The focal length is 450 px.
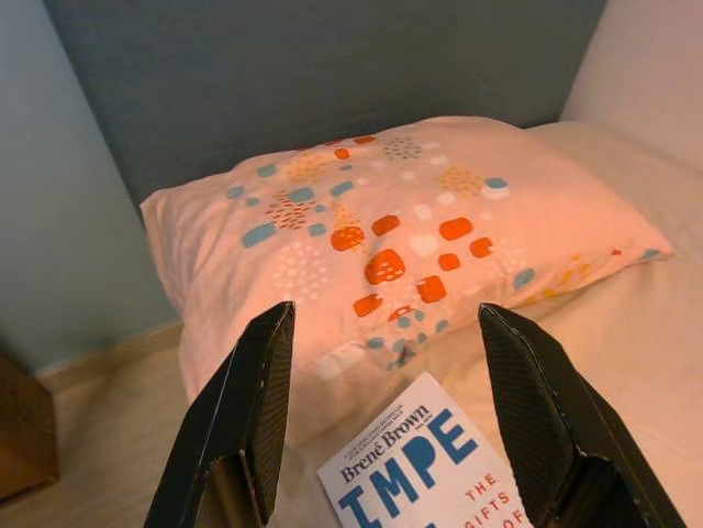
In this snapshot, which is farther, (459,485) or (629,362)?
(629,362)

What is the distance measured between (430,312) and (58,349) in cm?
78.8

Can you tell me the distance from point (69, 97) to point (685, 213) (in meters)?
0.923

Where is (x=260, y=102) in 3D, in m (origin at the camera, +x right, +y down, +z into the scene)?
(-0.125, -0.212, 0.616)

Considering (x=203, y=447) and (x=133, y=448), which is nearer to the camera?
(x=203, y=447)

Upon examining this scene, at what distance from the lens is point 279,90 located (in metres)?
0.618

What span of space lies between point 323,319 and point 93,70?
1.225 feet

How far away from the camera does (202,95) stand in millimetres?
570

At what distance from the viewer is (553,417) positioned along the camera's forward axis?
7.6 centimetres

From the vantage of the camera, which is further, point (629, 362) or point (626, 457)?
point (629, 362)

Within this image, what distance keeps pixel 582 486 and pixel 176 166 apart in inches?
25.03

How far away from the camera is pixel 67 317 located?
2.759 feet

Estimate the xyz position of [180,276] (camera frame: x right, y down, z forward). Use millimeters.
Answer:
(-200, 20, 526)

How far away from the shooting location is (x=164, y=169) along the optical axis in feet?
2.020

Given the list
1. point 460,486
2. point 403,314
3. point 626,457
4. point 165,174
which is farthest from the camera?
point 165,174

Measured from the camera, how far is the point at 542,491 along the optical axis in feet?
0.264

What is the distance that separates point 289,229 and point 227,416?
420 mm

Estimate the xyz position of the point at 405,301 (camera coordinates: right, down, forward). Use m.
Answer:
(0.053, 0.043, 0.454)

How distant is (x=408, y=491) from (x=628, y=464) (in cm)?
35.7

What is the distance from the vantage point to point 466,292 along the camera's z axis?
469 mm

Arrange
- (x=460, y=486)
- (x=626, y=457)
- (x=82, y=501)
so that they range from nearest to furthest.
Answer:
1. (x=626, y=457)
2. (x=460, y=486)
3. (x=82, y=501)

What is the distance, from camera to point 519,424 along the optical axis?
9.1 centimetres

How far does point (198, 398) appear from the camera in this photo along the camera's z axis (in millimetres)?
79
